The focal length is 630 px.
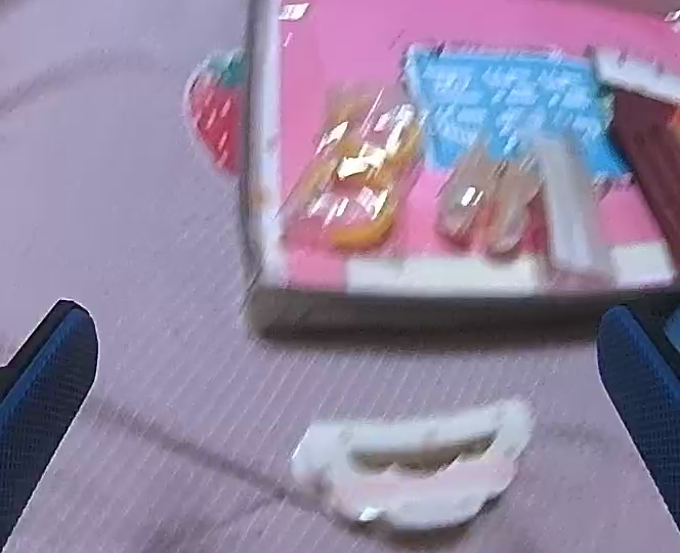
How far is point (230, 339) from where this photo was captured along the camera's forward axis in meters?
0.23

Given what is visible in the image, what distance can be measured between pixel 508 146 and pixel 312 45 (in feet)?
0.37

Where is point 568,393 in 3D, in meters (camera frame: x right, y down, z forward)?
(0.088, 0.049, 0.233)

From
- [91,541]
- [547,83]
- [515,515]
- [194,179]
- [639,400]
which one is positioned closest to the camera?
[639,400]

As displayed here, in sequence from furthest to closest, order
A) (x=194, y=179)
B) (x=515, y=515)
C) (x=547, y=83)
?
1. (x=547, y=83)
2. (x=194, y=179)
3. (x=515, y=515)

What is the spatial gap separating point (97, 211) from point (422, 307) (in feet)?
0.43

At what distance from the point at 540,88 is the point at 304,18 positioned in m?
0.13

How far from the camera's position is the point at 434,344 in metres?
0.23

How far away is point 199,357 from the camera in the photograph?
218mm

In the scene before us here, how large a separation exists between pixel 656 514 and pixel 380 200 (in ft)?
0.56

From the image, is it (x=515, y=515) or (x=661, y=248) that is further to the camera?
(x=661, y=248)

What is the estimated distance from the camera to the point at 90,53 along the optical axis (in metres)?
0.27

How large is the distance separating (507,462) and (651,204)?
0.16 meters

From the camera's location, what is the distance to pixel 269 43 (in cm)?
30.0

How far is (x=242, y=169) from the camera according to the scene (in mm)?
216

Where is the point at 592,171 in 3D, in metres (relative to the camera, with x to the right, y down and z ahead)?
(0.123, -0.047, 0.288)

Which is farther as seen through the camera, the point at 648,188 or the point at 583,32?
the point at 583,32

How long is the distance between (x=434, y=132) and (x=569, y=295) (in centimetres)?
10.9

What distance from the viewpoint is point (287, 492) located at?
20.2 cm

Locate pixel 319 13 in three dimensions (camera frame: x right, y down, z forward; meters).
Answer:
(-0.012, -0.140, 0.318)

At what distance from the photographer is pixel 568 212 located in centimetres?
25.4

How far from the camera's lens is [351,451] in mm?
189
